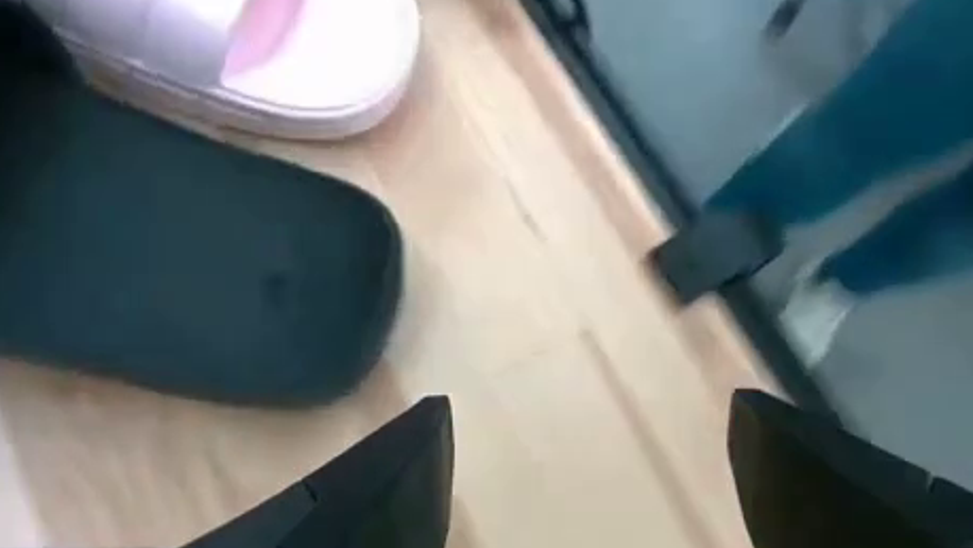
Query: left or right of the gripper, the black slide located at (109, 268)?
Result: left
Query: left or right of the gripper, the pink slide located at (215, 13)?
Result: left
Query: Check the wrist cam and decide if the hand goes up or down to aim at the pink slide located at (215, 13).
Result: up
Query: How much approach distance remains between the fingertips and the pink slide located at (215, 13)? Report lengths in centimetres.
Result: 13.1 cm
